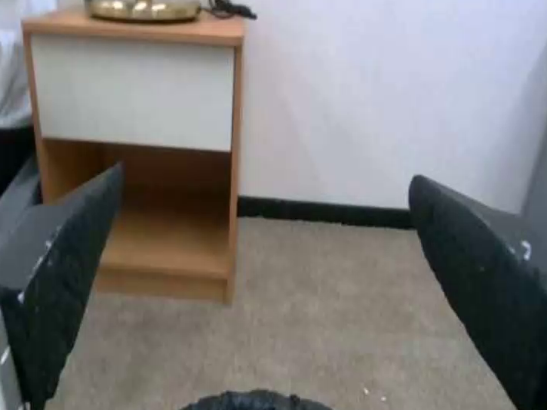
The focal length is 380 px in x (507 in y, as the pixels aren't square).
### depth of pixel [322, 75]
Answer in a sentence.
The z-distance from the camera to pixel [322, 75] is 100.2 cm.

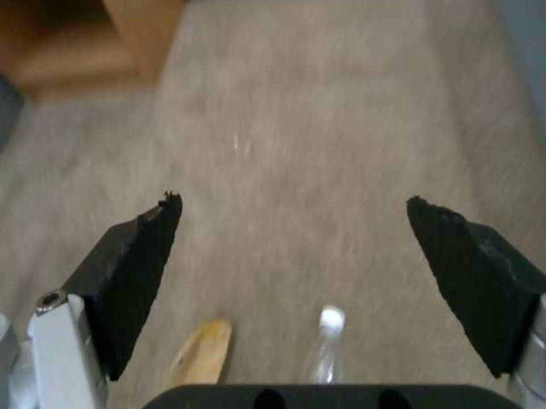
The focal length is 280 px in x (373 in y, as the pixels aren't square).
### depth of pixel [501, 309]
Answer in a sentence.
The z-distance from the camera to pixel [501, 309] is 7.7 cm.

